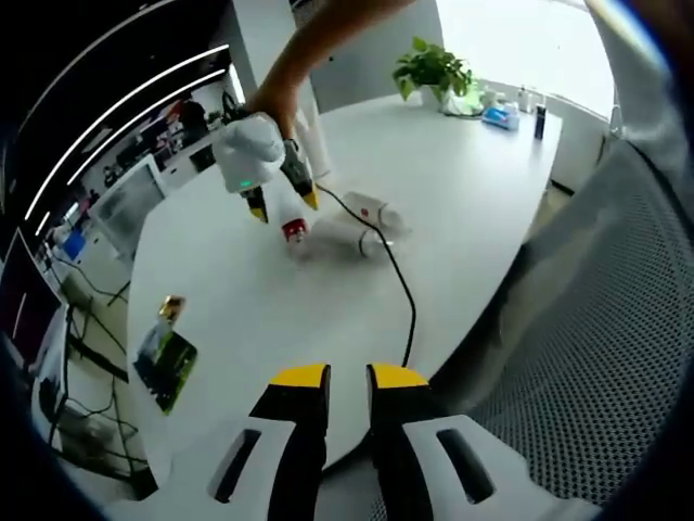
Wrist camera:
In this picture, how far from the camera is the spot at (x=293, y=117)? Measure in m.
Roughly 0.238 meters.
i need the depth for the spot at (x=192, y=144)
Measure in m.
Roughly 2.295 meters.
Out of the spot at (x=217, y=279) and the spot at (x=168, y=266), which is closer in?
The spot at (x=217, y=279).
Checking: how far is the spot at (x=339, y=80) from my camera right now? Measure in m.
Roughly 2.481 meters.
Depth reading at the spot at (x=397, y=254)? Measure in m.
Roughly 0.296 meters.
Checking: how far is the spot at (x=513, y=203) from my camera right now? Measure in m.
Roughly 0.326 meters.
